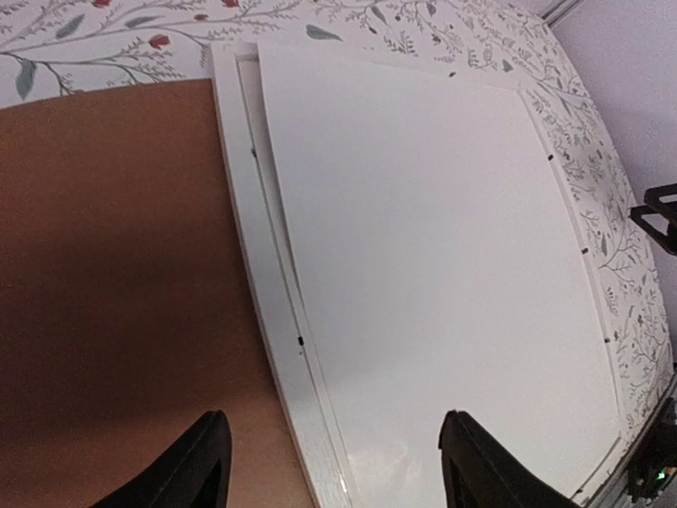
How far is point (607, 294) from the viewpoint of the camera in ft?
1.100

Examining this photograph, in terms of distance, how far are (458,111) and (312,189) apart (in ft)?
0.574

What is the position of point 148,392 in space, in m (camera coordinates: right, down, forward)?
(-0.091, 0.070, 0.150)

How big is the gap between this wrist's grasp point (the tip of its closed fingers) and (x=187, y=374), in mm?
99

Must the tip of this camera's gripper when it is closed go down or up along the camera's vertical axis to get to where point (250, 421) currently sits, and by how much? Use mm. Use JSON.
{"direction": "down", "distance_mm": 36}

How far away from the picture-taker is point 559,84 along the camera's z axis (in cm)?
43.9

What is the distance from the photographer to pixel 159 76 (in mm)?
197

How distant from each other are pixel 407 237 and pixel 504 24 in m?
0.426

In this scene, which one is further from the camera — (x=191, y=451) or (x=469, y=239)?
(x=469, y=239)

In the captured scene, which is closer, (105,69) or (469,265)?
(105,69)

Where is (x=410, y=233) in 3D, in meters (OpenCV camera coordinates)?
(0.051, -0.010, 0.238)

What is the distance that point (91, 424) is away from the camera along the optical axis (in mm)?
133

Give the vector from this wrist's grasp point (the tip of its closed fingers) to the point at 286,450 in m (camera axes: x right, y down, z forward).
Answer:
(-0.026, 0.054, 0.074)

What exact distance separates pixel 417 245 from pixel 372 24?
0.708 feet

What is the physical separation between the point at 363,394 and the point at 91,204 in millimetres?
184

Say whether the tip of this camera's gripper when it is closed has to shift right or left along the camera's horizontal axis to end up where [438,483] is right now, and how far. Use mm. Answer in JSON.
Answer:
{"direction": "right", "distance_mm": 67}

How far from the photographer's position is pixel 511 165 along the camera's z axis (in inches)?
12.25

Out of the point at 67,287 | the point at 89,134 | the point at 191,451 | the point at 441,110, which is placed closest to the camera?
the point at 191,451

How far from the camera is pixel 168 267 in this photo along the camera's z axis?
0.171 m

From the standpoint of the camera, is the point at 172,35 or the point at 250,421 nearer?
the point at 250,421

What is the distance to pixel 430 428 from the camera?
0.204 m

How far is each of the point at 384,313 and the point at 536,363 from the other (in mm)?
154

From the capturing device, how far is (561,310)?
28.7 cm

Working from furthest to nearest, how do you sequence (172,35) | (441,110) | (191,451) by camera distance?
(441,110) > (172,35) > (191,451)

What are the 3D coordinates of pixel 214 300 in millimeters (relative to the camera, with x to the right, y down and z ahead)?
(-62, 26, 176)

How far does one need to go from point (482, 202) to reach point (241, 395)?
0.230 m

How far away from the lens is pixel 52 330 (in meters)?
0.138
